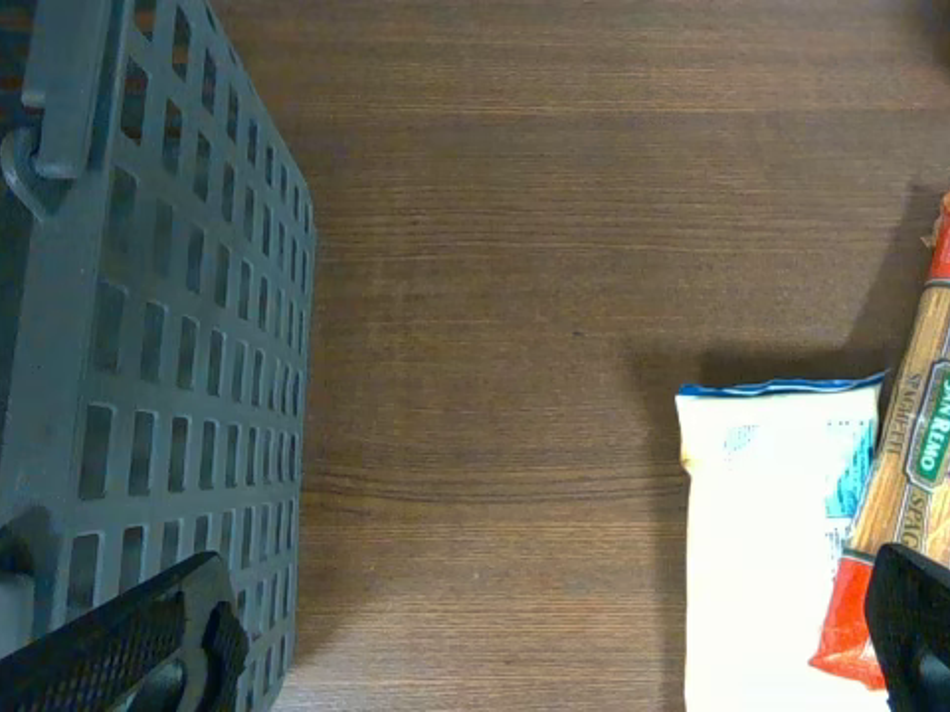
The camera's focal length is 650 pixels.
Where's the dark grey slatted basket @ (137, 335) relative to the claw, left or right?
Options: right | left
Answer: left
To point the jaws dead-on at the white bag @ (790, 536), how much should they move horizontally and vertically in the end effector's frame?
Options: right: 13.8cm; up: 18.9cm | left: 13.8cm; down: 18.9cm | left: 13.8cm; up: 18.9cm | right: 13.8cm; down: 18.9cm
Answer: right: 13.8cm; down: 18.9cm
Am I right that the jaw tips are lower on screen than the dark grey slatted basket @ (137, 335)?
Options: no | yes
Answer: yes
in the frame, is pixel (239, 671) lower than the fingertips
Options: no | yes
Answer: yes
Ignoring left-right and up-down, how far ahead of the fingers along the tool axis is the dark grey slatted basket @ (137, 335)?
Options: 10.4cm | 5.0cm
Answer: 10.4cm
